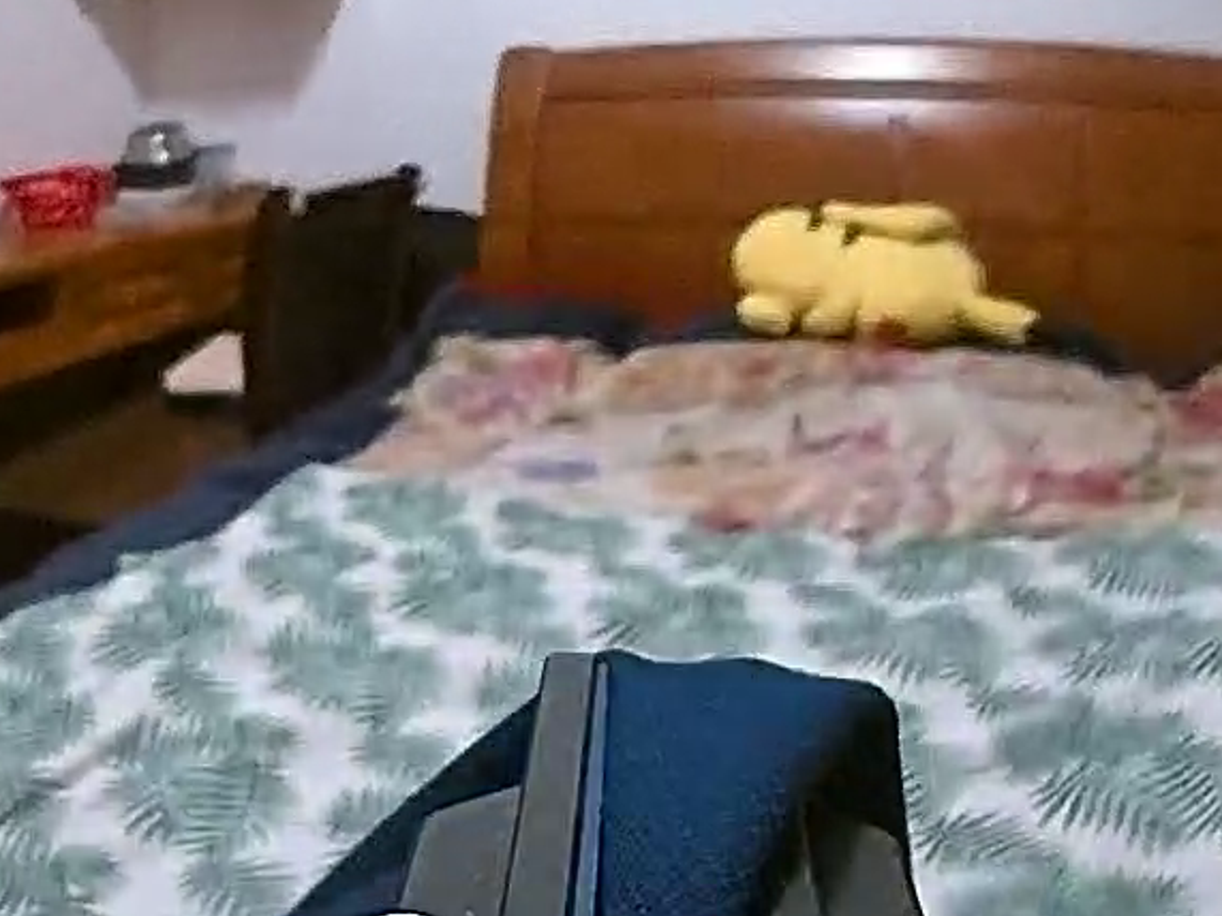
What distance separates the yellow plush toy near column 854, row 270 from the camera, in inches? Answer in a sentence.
In camera coordinates, the yellow plush toy near column 854, row 270 has a depth of 78.4 inches.
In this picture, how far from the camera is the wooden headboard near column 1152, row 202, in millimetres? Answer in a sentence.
Looking through the camera, the wooden headboard near column 1152, row 202 is about 2028 millimetres away.
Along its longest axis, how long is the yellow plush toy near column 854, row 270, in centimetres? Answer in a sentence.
The object referred to as the yellow plush toy near column 854, row 270 is roughly 38.5 centimetres long.
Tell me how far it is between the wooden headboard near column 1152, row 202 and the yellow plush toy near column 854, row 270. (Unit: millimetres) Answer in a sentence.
The wooden headboard near column 1152, row 202 and the yellow plush toy near column 854, row 270 are 521 millimetres apart.
